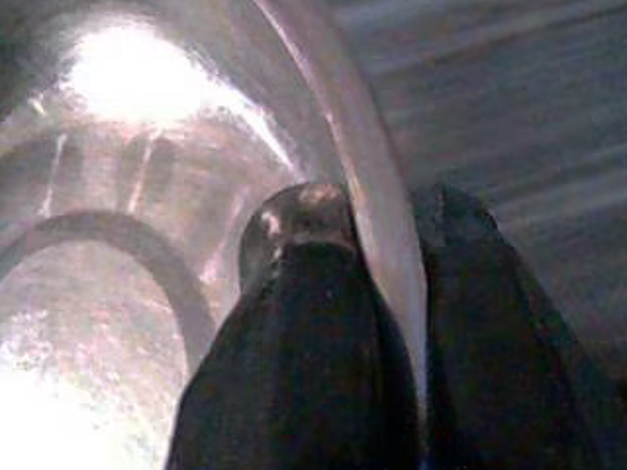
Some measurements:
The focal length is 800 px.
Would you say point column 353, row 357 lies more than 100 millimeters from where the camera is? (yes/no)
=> no
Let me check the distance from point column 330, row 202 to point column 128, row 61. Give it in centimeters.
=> 7.1
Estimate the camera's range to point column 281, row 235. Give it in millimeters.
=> 82
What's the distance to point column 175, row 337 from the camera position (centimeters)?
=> 12.6
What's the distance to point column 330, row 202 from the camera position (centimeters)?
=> 8.3
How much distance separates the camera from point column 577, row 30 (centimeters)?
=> 37.9
